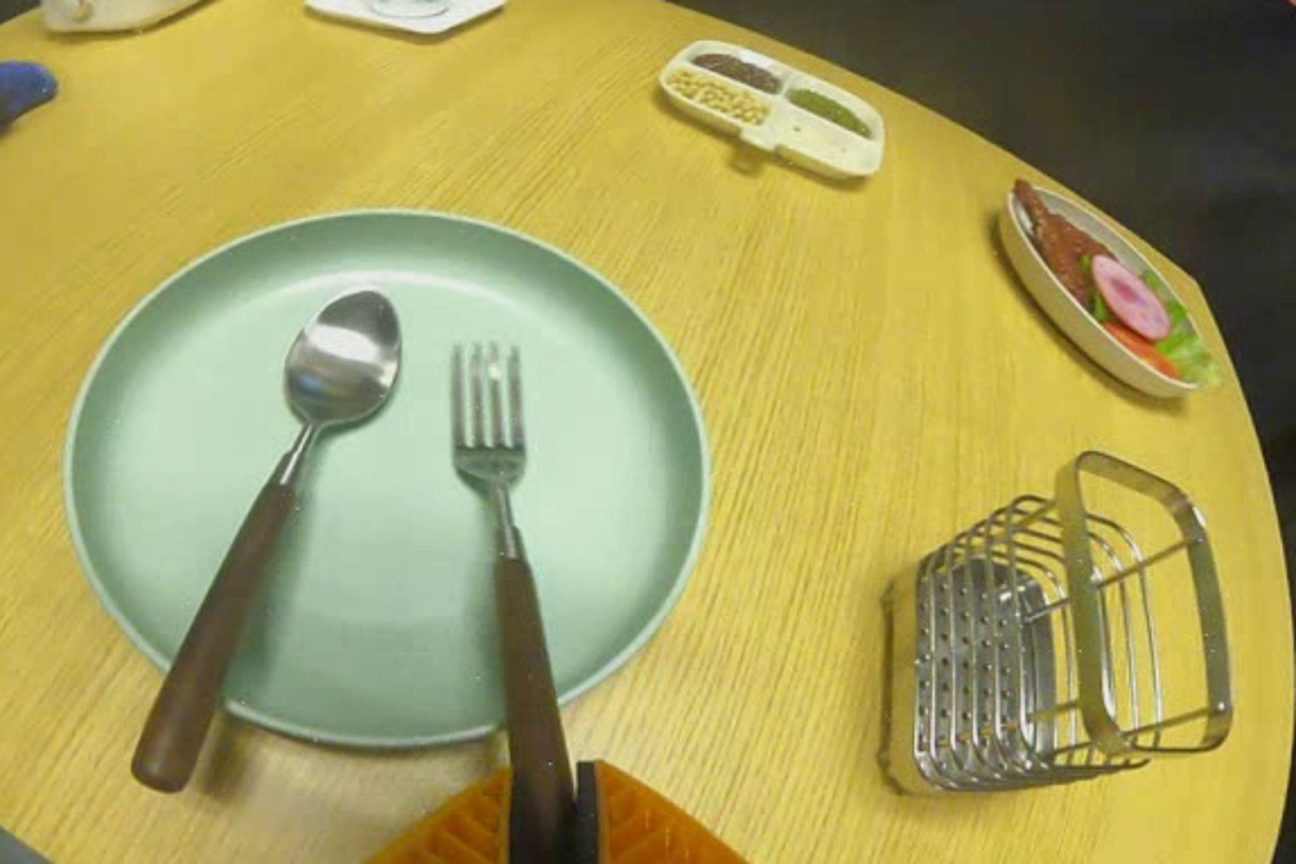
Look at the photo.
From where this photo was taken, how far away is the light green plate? roughly 21.6 centimetres
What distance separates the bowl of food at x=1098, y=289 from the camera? roughly 38.3 centimetres
